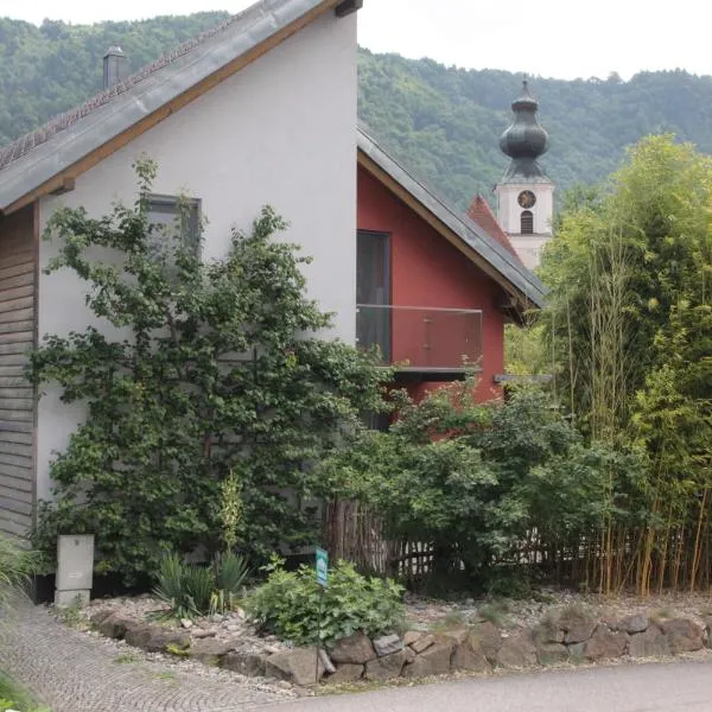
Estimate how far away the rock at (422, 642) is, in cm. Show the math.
Opposite edges: (413, 650), (433, 635)
True span ≈ 18.6 cm
Span in the image = √((433 − 413)² + (650 − 635)²) = 25 px
Focal length ≈ 1170 px
Distance from the camera = focal length × true span / span in the image = 1170 × 18.6 / 25 = 870.5 cm
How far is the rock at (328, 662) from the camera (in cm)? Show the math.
Opposite edges: (320, 648), (333, 673)
True span ≈ 19.9 cm
Span in the image = √((333 − 320)² + (673 − 648)²) = 28 px
Distance from the camera = focal length × true span / span in the image = 1170 × 19.9 / 28 = 831.5 cm
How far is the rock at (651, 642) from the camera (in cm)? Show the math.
Opposite edges: (627, 648), (670, 648)
True span ≈ 34.9 cm
Span in the image = 670 − 627 = 43 px
Distance from the camera = focal length × true span / span in the image = 1170 × 34.9 / 43 = 949.6 cm
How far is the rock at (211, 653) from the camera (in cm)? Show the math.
Opposite edges: (188, 655), (234, 649)
True span ≈ 34.5 cm
Span in the image = √((234 − 188)² + (655 − 649)²) = 46 px
Distance from the camera = focal length × true span / span in the image = 1170 × 34.5 / 46 = 877.5 cm
